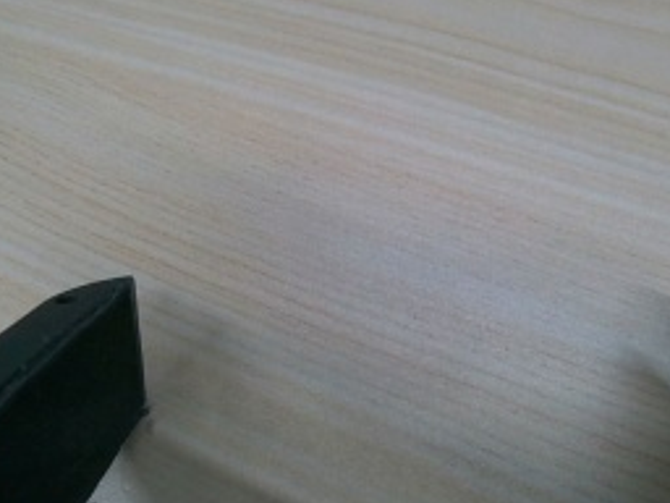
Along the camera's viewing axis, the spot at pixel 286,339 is 0.105 meters out.
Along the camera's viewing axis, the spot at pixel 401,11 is 0.141 meters out.
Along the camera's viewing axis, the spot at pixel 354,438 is 0.097 meters out.
